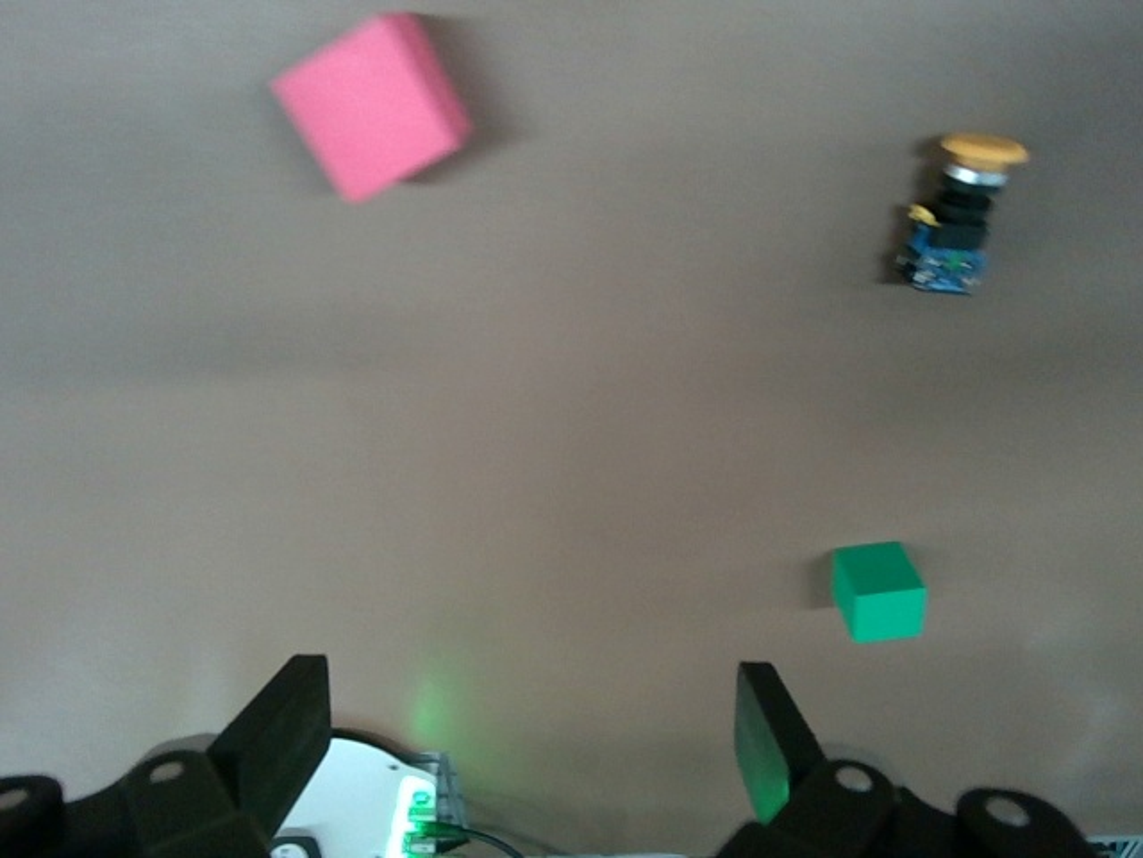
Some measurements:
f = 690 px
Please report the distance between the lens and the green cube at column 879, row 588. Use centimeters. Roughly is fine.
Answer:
49 centimeters.
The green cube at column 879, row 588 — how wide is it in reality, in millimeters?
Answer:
63 millimeters.
